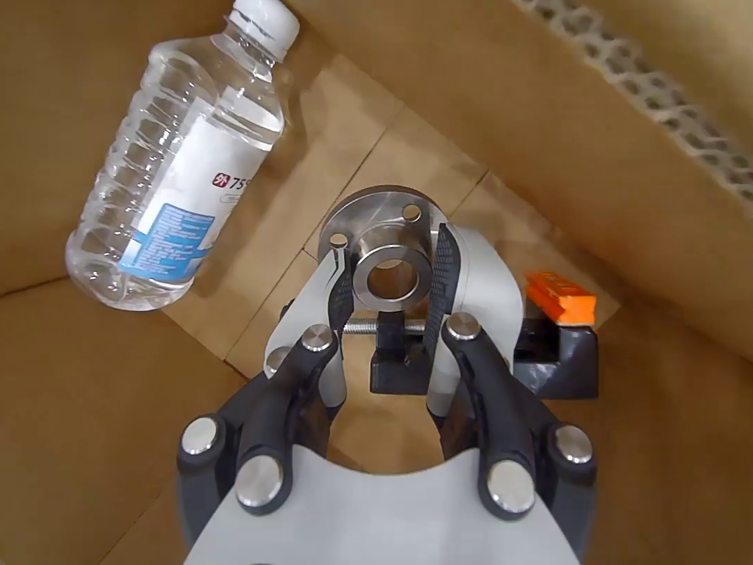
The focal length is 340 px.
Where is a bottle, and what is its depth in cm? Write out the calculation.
Location: (179, 156)
Opposite edges: (123, 119), (253, 176)
Size in the image = sqrt((253 - 123)^2 + (176 - 119)^2) = 142 px
Physical size: about 6.7 cm
Distance from the camera = focal length * physical size / size in the image = 340 * 6.7 / 142 = 16.0 cm
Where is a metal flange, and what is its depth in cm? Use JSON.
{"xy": [373, 215], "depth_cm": 14.8}
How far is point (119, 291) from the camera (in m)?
0.182
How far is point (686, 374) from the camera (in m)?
0.151
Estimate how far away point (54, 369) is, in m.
0.165
